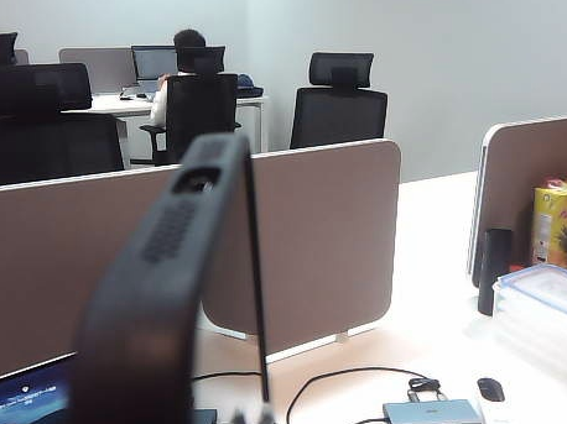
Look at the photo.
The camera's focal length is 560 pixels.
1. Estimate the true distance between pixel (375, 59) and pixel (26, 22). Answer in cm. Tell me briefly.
As the crow flies, pixel (375, 59) to pixel (26, 22) is 257.7 centimetres.
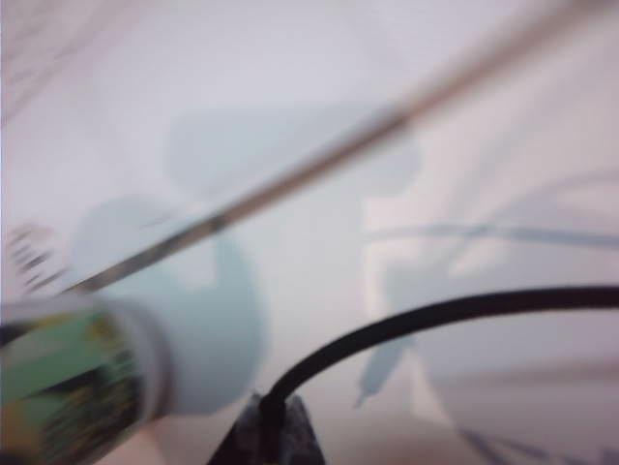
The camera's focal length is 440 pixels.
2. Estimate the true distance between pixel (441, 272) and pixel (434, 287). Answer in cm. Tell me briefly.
As the crow flies, pixel (441, 272) to pixel (434, 287) is 0.5 centimetres.
